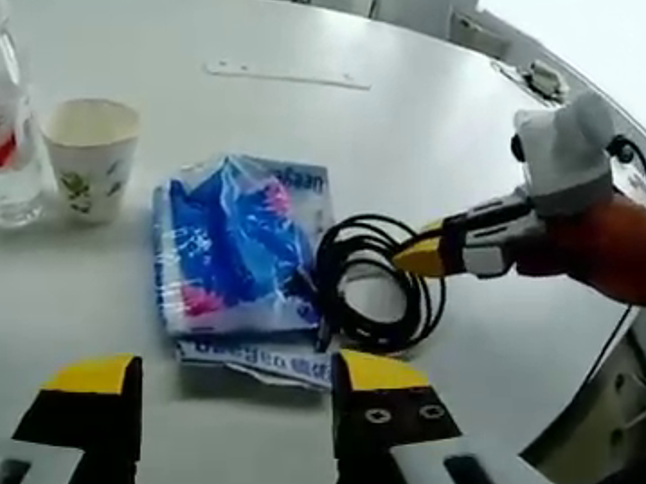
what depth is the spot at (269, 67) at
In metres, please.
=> ~0.562 metres
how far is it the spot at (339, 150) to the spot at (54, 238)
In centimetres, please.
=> ~32.4 centimetres
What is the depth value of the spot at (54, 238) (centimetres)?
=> ~23.1 centimetres
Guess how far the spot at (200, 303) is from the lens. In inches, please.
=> ~8.8 inches
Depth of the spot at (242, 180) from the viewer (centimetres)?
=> ~29.3 centimetres
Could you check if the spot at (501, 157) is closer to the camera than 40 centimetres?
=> no
